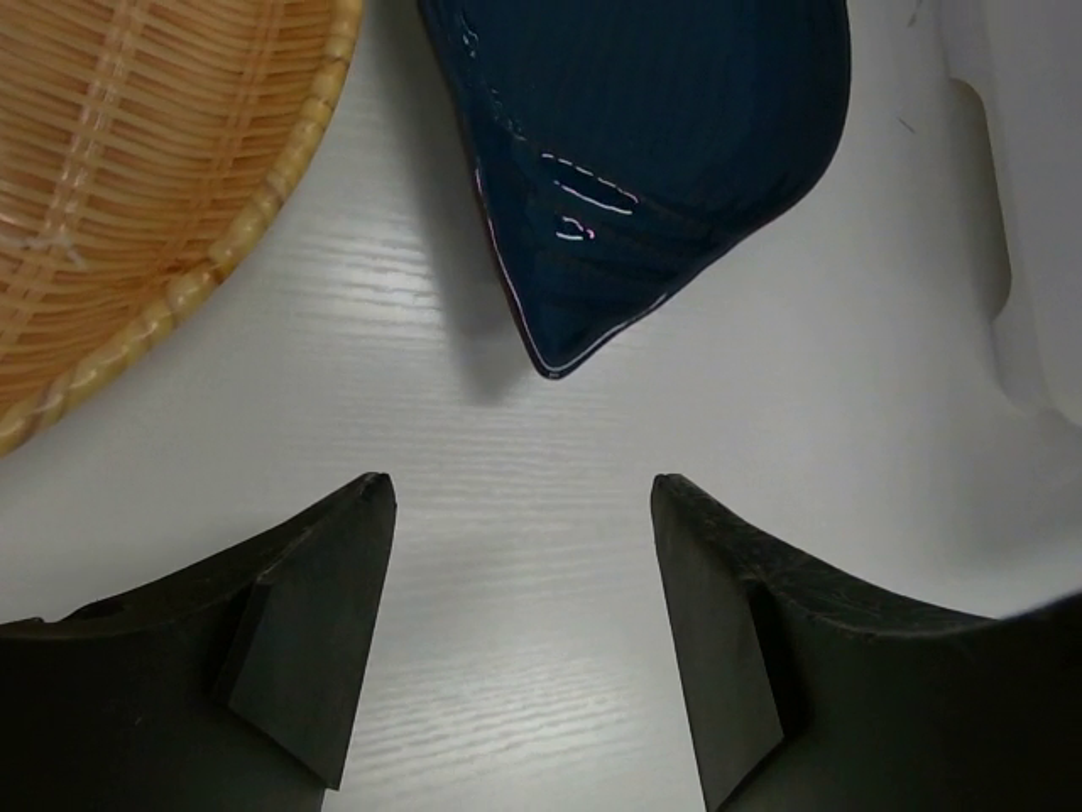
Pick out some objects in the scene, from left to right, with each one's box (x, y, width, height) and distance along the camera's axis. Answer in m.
- wicker basket: [0, 0, 362, 453], 0.167 m
- dark blue ceramic dish: [419, 0, 431, 377], 0.208 m
- white plastic container: [943, 0, 139, 425], 0.272 m

